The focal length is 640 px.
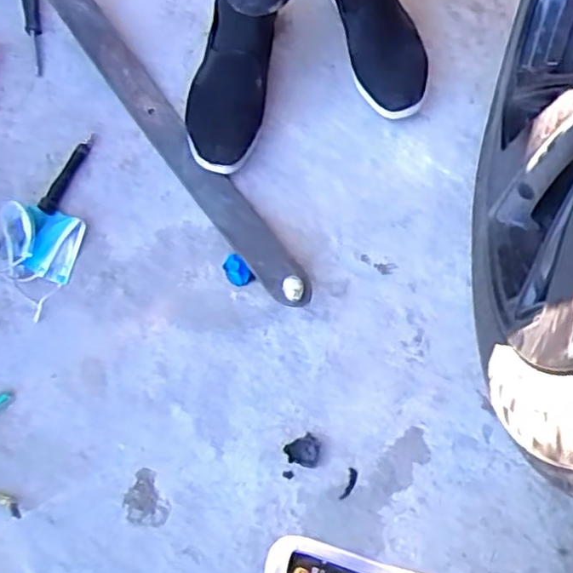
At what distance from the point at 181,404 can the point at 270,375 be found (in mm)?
108

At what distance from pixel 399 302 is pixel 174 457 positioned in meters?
0.317

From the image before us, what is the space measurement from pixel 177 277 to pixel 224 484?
0.244 metres

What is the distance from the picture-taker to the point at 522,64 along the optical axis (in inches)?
28.43

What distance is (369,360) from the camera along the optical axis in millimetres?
753

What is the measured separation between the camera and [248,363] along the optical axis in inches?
29.47

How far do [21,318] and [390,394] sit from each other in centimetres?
44.9

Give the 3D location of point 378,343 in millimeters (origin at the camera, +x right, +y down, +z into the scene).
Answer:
(108, 67, 757)

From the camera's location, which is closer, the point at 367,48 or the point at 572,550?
the point at 572,550

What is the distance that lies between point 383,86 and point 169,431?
1.611 feet

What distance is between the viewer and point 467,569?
0.712 metres

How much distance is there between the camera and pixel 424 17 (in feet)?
2.804

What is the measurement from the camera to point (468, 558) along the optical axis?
0.711 meters

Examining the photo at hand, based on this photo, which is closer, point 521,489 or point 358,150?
point 521,489

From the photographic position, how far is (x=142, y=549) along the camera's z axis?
71.4 cm

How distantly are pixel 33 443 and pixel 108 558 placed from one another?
0.155 meters

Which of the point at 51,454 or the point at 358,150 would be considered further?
the point at 358,150

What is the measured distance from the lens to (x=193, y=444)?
0.733 metres

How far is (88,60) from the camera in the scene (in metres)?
0.835

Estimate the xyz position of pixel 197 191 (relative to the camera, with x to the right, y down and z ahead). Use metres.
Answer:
(-0.111, -0.117, 0.788)

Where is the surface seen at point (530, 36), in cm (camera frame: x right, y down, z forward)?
(27.4, -28.1, 71.6)
